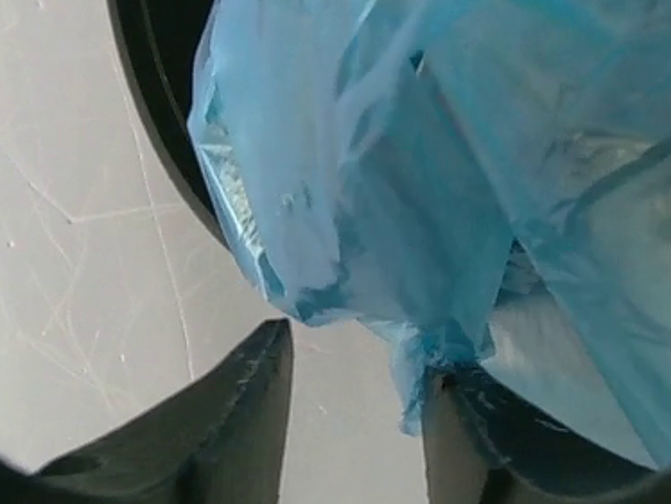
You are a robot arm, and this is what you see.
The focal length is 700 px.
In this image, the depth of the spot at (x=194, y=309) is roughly 35.3 centimeters.
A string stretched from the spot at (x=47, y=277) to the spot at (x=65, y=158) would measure 5.7 centimeters.
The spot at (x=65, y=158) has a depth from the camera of 33.1 centimeters.
